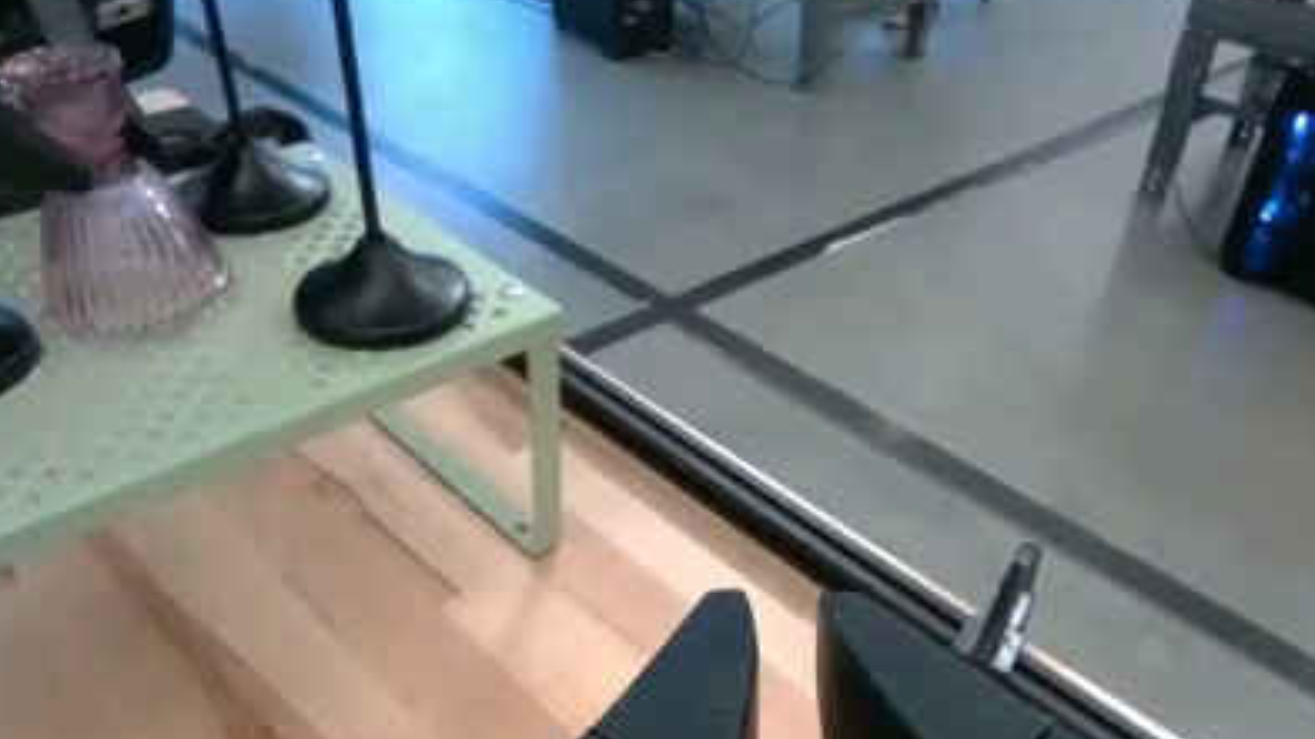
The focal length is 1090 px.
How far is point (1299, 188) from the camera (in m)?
2.412
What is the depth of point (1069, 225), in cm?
276.4
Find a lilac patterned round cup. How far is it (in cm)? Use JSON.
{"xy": [132, 265], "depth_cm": 39.7}
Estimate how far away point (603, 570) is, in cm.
51.9
